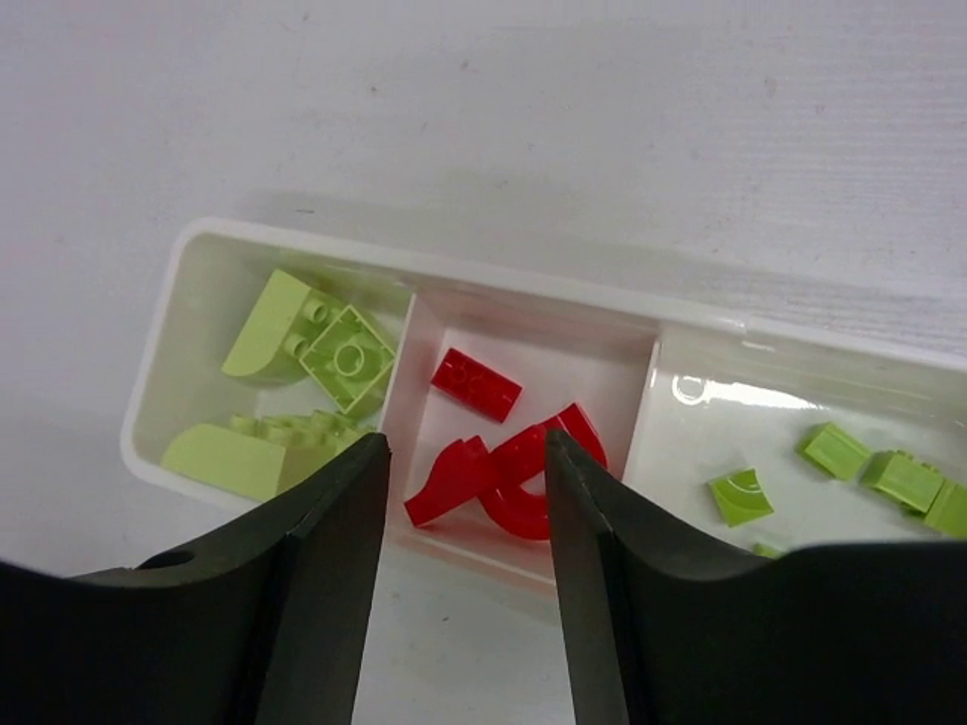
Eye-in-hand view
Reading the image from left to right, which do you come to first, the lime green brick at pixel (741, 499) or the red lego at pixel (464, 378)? The red lego.
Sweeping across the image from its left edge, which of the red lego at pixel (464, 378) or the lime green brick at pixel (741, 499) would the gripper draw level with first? The red lego.
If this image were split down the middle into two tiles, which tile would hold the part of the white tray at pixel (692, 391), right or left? Right.
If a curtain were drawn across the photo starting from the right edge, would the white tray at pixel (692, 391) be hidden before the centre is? Yes.
